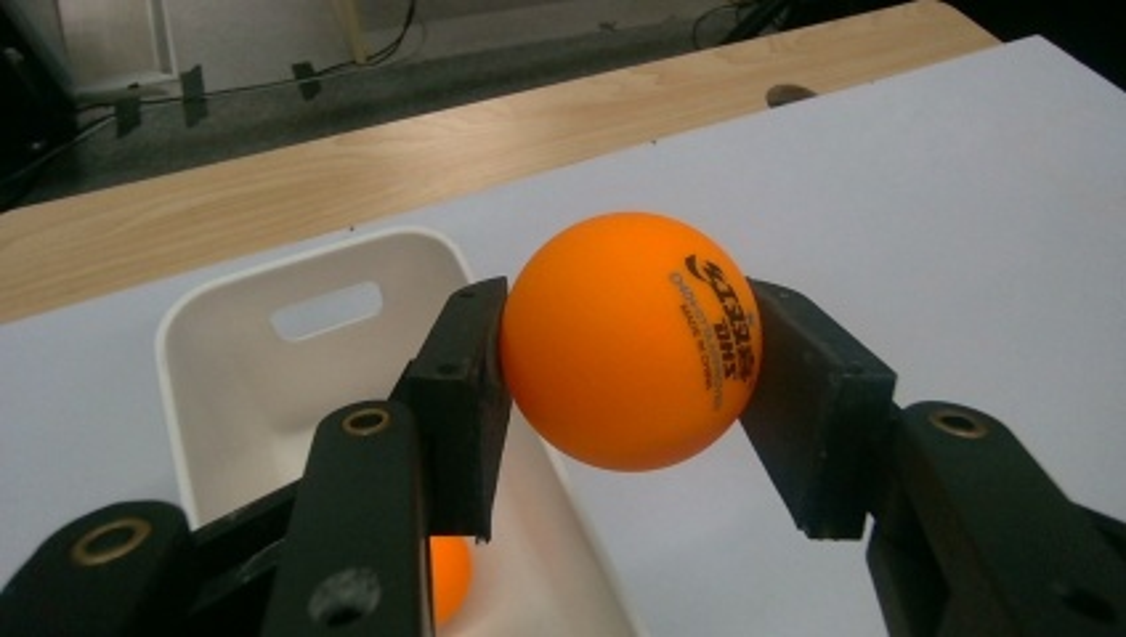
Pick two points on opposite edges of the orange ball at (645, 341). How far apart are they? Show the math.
Physical size ≈ 4.0 cm
Edges: (500, 341), (760, 341)
Size in the image = 760 - 500 = 260 px
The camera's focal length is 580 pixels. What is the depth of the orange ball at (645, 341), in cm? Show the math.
Depth = focal length · physical size / size in the image = 580 · 4.0 / 260 = 8.9 cm
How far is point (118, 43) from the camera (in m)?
1.478
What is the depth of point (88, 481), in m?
0.247
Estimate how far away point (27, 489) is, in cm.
24.3
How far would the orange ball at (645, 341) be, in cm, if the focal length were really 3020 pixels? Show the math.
Depth = focal length · physical size / size in the image = 3020 · 4.0 / 260 = 46.5 cm
